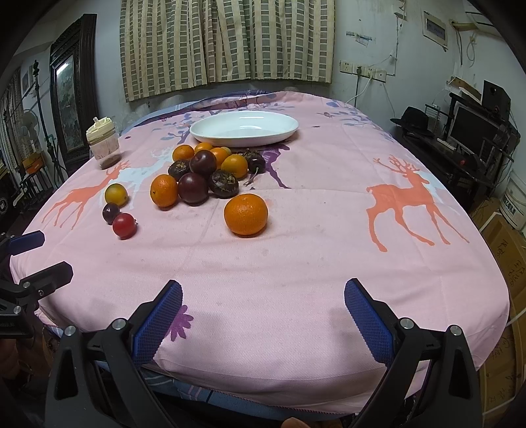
Would the lone orange make it through a 20 mm-wide passage? True or false? false
depth of the lone orange
Use millimeters. 196 mm, roughly.
